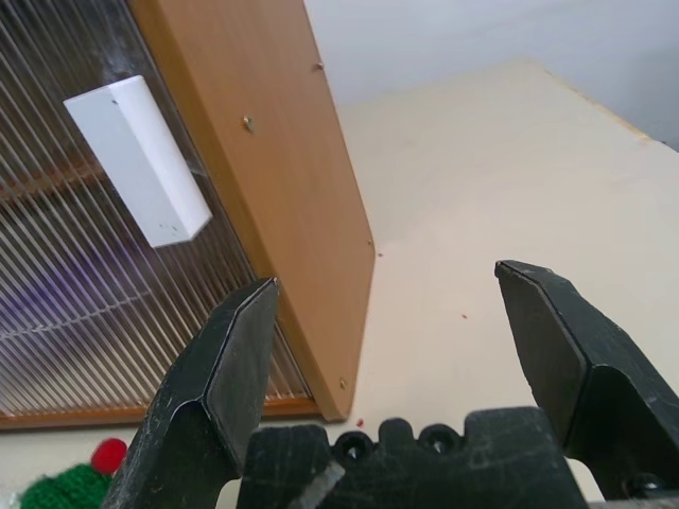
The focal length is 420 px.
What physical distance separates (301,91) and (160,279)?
0.414ft

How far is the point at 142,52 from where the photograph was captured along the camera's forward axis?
12.2 cm

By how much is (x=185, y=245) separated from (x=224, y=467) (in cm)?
10.9

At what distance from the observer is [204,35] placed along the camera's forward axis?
135 millimetres

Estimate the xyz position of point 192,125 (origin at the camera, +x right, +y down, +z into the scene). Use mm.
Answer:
(-46, -41, 131)

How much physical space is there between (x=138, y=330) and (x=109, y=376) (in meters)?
0.045

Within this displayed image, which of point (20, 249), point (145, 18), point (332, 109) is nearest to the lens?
point (145, 18)

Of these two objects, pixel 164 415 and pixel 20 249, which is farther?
pixel 20 249

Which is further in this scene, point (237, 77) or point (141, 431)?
point (237, 77)

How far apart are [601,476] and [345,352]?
16.1 centimetres

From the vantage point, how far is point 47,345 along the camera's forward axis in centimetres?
21.2

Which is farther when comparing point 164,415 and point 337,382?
point 337,382

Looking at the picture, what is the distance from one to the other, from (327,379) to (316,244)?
6.6cm

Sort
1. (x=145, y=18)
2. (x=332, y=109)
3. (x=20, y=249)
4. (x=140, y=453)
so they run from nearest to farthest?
(x=140, y=453) < (x=145, y=18) < (x=20, y=249) < (x=332, y=109)

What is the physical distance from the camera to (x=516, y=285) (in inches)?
3.64

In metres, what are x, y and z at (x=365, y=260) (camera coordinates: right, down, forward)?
(0.019, 0.004, 0.297)

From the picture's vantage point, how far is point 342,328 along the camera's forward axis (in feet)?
0.743

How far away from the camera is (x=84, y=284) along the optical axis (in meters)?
0.185

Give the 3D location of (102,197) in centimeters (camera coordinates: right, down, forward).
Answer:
(-9.2, -2.2, 16.0)

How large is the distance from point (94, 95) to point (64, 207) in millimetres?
64

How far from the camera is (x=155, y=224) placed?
147 millimetres

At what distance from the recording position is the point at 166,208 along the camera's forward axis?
141mm

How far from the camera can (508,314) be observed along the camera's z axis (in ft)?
0.326
